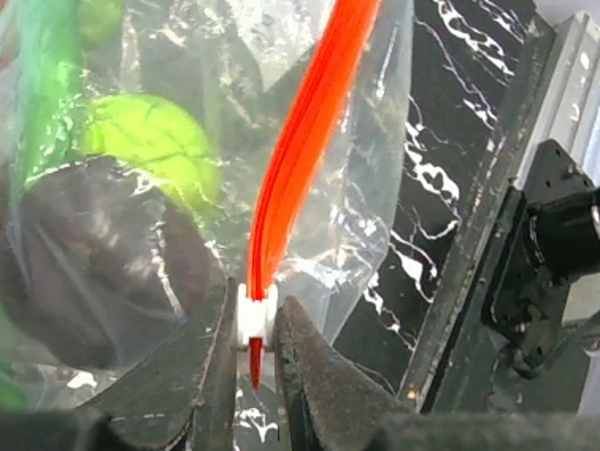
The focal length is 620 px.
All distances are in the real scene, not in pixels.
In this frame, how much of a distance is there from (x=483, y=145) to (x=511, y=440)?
49.8 centimetres

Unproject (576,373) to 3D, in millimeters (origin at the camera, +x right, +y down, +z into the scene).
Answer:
(214, 115, 491)

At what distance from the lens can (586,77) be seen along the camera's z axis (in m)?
0.64

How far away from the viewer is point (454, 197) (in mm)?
468

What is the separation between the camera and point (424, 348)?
0.41 m

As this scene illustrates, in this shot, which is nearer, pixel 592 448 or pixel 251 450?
pixel 592 448

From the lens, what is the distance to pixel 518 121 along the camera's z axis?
21.49 inches

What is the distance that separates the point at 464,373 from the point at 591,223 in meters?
0.14

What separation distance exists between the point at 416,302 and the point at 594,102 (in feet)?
1.13

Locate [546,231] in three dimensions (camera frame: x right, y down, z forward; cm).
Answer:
(18.5, 0.4, 47.7)

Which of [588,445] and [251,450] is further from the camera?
[251,450]

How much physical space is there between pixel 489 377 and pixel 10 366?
13.00 inches

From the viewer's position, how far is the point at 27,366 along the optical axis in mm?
200

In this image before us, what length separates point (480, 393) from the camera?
0.43 m

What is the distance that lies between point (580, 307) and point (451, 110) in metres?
0.19

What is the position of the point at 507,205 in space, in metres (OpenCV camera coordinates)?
(0.162, -0.016, 0.499)

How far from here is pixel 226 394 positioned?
0.280ft

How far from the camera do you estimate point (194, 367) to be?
95 millimetres

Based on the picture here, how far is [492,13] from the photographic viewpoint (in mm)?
569

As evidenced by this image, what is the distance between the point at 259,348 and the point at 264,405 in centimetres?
21.2
